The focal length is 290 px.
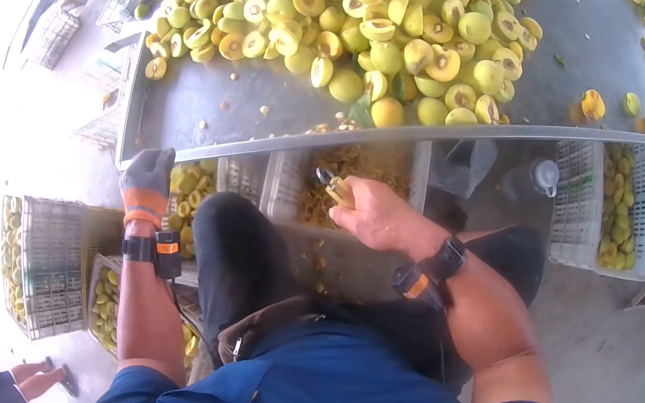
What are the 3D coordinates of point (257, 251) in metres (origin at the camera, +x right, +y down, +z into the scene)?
(-0.113, 0.088, 0.496)

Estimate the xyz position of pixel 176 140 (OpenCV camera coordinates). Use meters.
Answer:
(-0.321, -0.136, 0.582)

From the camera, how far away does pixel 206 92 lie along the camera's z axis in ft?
1.907

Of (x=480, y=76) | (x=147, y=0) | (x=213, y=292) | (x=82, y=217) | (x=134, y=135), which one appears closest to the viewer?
(x=480, y=76)

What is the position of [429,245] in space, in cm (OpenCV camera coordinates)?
(12.7, 5.1, 32.6)

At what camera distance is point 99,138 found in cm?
103.1

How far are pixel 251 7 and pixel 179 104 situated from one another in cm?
27.7

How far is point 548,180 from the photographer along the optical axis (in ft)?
1.943

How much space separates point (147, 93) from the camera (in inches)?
24.17

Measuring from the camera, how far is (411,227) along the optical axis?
335mm

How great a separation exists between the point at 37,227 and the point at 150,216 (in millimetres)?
686

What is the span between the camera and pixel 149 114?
23.99 inches

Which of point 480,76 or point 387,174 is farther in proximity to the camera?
point 387,174

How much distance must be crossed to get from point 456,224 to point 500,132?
37.8 cm

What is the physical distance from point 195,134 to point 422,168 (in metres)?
0.511

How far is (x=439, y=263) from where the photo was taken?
0.313 metres

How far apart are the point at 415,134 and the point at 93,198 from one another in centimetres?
143.4

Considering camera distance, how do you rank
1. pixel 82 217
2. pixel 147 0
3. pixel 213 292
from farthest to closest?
pixel 82 217 → pixel 147 0 → pixel 213 292

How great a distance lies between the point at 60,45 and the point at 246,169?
8.054 ft

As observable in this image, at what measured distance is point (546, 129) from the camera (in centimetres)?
41.7

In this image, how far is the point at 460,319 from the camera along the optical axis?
315 millimetres

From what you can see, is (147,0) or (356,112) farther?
(147,0)

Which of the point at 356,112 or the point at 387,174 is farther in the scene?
the point at 387,174
